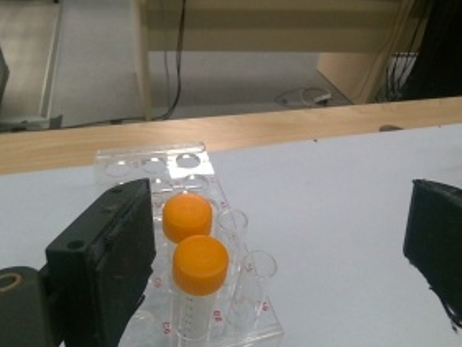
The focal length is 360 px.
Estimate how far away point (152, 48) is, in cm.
141.1
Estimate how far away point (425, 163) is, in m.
0.417
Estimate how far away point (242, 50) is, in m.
1.502
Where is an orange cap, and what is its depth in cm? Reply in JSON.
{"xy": [201, 255], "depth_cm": 13.2}
